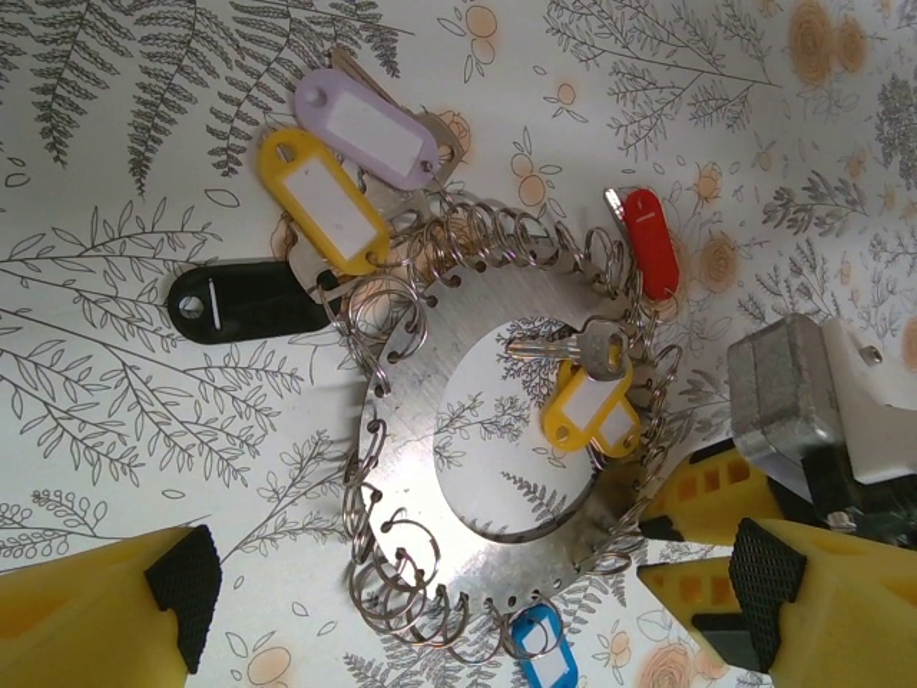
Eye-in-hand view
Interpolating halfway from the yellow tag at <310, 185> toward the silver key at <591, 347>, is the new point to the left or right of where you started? Right.
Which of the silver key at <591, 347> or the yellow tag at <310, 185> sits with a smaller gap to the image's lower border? The silver key.
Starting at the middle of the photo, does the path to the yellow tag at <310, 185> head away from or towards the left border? Towards.
